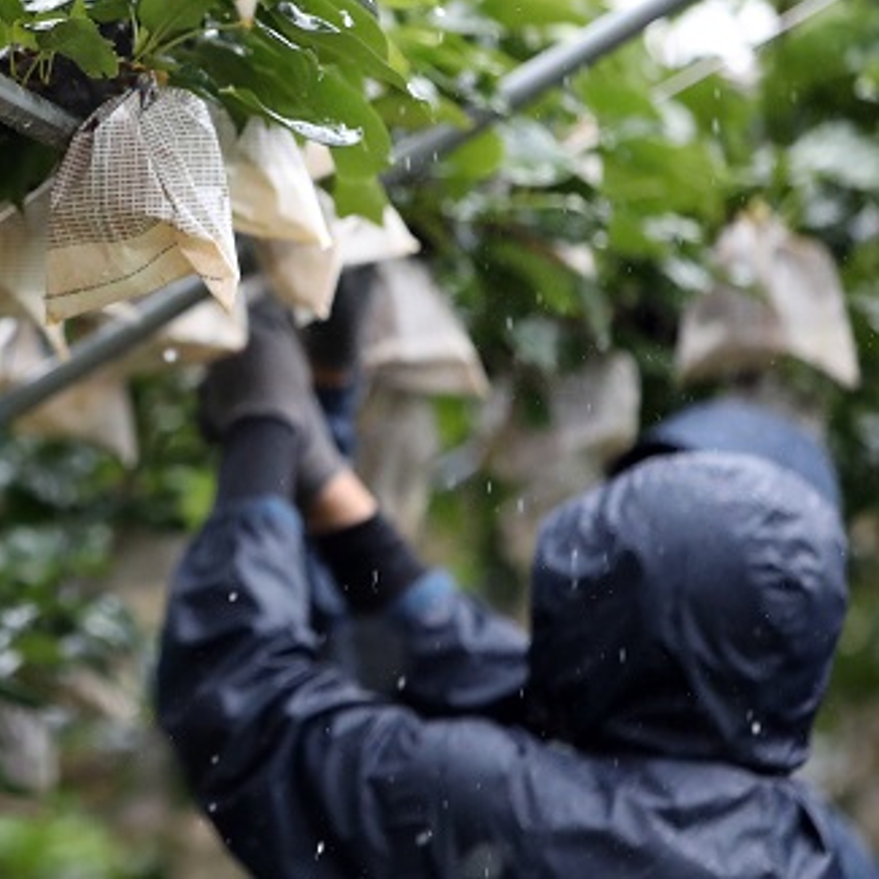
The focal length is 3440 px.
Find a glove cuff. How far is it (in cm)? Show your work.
Pixel: (368, 562)
Opposite edges: (314, 535), (413, 583)
Size in the image = √((413 - 314)² + (583 - 535)²) = 110 px
True size ≈ 10.6 cm
Depth = focal length × true size / size in the image = 3440 × 10.6 / 110 = 331.5 cm
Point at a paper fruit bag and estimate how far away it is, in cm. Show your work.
Pixel: (138, 206)
Opposite edges: (87, 311), (187, 93)
Size in the image = √((187 - 87)² + (311 - 93)²) = 240 px
True size ≈ 17.0 cm
Depth = focal length × true size / size in the image = 3440 × 17.0 / 240 = 243.7 cm
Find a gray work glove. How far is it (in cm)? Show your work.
Pixel: (273, 395)
Opposite edges: (252, 300), (319, 486)
Size in the image = √((319 - 252)² + (486 - 300)²) = 198 px
True size ≈ 18.6 cm
Depth = focal length × true size / size in the image = 3440 × 18.6 / 198 = 323.2 cm
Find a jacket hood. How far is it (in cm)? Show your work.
Pixel: (688, 613)
Opposite edges: (537, 723), (831, 505)
Size in the image = √((831 - 537)² + (723 - 505)²) = 366 px
True size ≈ 31.2 cm
Depth = focal length × true size / size in the image = 3440 × 31.2 / 366 = 293.2 cm
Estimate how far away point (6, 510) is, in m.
3.967
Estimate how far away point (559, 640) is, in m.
2.994
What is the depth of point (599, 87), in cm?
348.1
